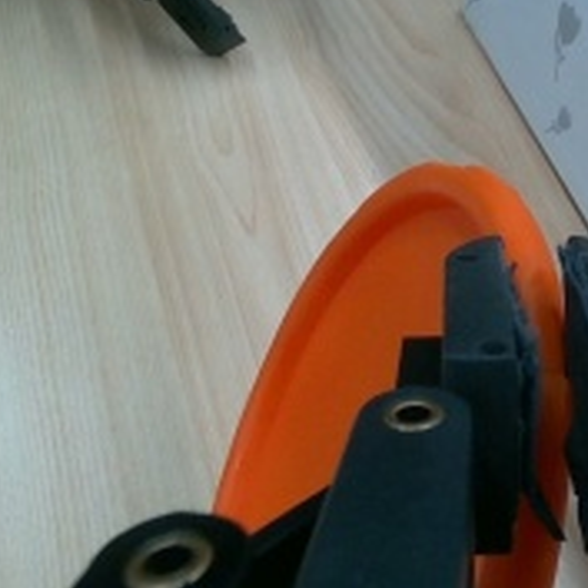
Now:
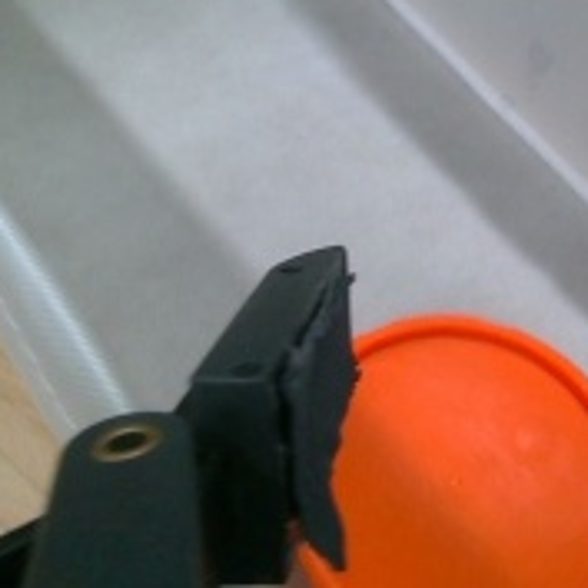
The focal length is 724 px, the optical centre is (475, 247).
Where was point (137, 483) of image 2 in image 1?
on the gripper
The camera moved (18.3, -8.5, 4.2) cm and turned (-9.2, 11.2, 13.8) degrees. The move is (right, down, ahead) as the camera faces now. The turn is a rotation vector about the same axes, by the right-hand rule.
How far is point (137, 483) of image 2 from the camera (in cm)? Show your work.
In image 1: it moves with the camera, so can't triangulate
Estimated depth: about 6.0 cm
